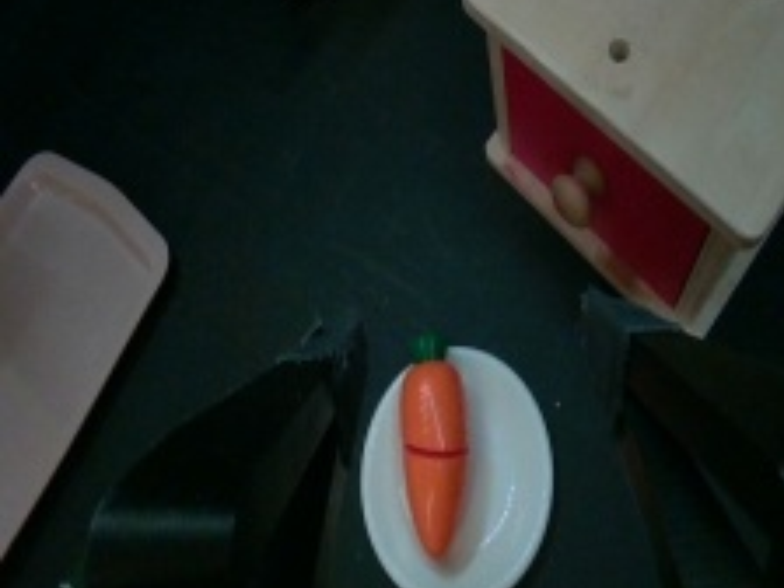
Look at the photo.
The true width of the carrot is three centimetres.
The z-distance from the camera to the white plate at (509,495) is twenty-eight centimetres.
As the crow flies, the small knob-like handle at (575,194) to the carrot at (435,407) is eleven centimetres.
